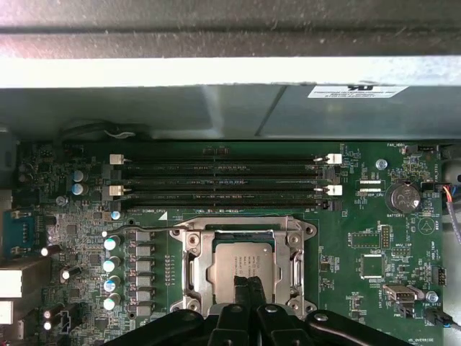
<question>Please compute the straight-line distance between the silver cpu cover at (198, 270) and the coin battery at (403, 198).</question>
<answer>15.0 cm</answer>
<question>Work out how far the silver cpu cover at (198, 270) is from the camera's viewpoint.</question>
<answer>19.3 cm</answer>
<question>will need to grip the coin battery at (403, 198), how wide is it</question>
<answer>2.3 cm</answer>
